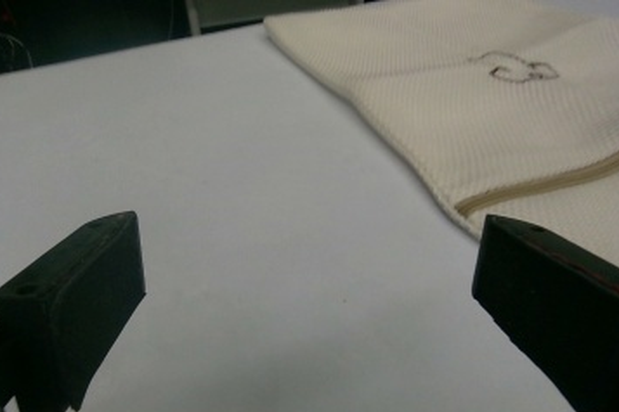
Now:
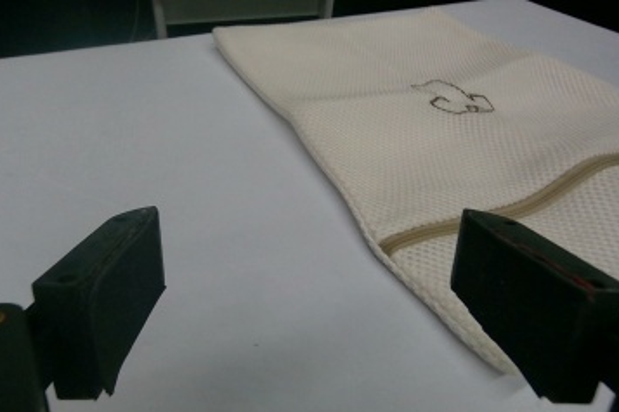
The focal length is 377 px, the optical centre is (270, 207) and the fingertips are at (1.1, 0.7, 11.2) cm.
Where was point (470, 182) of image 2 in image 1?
[542, 146]
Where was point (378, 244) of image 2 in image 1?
[453, 208]
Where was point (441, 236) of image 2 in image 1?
[517, 197]
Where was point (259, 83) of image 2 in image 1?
[315, 66]
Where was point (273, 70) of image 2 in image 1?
[326, 53]
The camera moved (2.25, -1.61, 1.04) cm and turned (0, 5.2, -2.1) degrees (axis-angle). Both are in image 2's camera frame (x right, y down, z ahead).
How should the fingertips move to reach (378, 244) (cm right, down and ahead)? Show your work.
Same point in image 1: (453, 208)
Lens distortion: small
Without the rotation = (453, 208) rotated by (0, -5.2, 2.1) degrees = (412, 214)
Parallax in x = 412 - 378 = 34 px
Pixels from centre = 412 - 270 = 142 px
Depth = (focal length * move right - pixels from centre * move ahead) / parallax = (377 * 2.25 - 142 * 1.04) / 34 = (848.25 - 147.68) / 34 = 700.57 / 34 = 20.6 cm
Right of the camera = (x - centre x) * depth / focal length = (378 - 270) * 20.6 / 377 = 5.9 cm
Down from the camera = (y - centre y) * depth / focal length = (244 - 207) * 20.6 / 377 = 2.0 cm
From the fingertips = (right, down, depth) - fingertips = (5.9, 2.0, 20.6) - (1.1, 0.7, 11.2) = (4.8, 1.3, 9.4) cm
Between the fingers? no
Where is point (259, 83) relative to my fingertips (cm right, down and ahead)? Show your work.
Same point in image 1: (315, 66)
Lens distortion: small
Without the rotation = (315, 66) rotated by (0, -5.2, 2.1) degrees = (286, 68)
Parallax in x = 286 - 259 = 27 px
Pixels from centre = 286 - 270 = 16 px
Depth = (focal length * move right - pixels from centre * move ahead) / parallax = (377 * 2.25 - 16 * 1.04) / 27 = (848.25 - 16.64) / 27 = 831.61 / 27 = 30.8 cm
Right of the camera = (x - centre x) * depth / focal length = (259 - 270) * 30.8 / 377 = -0.9 cm
Down from the camera = (y - centre y) * depth / focal length = (83 - 207) * 30.8 / 377 = -10.1 cm
From the fingertips = (right, down, depth) - fingertips = (-0.9, -10.1, 30.8) - (1.1, 0.7, 11.2) = (-2.0, -10.8, 19.6) cm
Between the fingers? no
